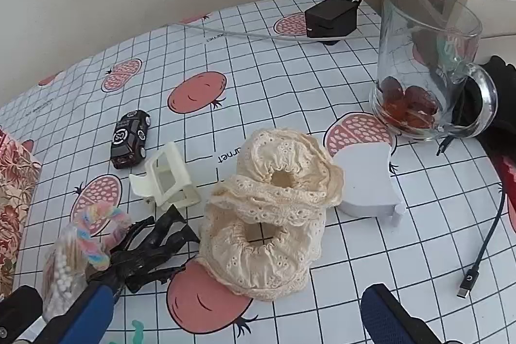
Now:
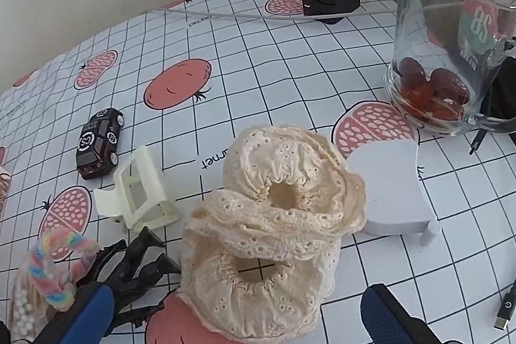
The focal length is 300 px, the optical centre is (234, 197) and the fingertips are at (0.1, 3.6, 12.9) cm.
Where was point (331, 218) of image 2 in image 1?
[316, 195]
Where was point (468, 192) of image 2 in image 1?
[436, 187]
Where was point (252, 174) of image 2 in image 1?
[260, 163]
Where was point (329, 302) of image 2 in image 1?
[317, 267]
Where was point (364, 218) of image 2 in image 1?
[341, 197]
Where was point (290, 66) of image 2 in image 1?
[293, 82]
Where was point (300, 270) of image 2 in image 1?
[293, 236]
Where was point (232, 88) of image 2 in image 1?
[243, 98]
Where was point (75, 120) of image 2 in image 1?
[104, 119]
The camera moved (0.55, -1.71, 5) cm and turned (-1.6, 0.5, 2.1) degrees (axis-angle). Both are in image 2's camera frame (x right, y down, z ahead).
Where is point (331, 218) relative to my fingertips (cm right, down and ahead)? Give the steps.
Match in image 1: (316, 195)
Lens distortion: small
Without the rotation = (316, 195) rotated by (1.6, -0.5, -2.1) degrees = (313, 184)
Disparity in y = 184 - 218 = -34 px
Pixels from centre = 184 - 197 = -13 px
Depth = (focal length * move down - pixels from centre * move ahead) / disparity = (300 * (-1.71) - (-13) * 5) / (-34) = (-513 - (-65)) / (-34) = -448 / (-34) = 13.2 cm
Right of the camera ~ 4.4 cm
Down from the camera ~ 1.0 cm
Offset = (right, down, depth) - fingertips = (4.4, 1.0, 13.2) - (0.1, 3.6, 12.9) = (4.3, -2.6, 0.3) cm
Would the fingertips close on that exact spot? no
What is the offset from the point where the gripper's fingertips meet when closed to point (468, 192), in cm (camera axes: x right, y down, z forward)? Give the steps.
Match in image 1: (436, 187)
Lens distortion: too large to triangulate
Estimated depth ~ 15.8 cm
Right of the camera ~ 15.9 cm
Down from the camera ~ -0.3 cm
Offset = (right, down, depth) - fingertips = (15.9, -0.3, 15.8) - (0.1, 3.6, 12.9) = (15.8, -3.9, 2.9) cm
Would the fingertips close on that exact spot? no
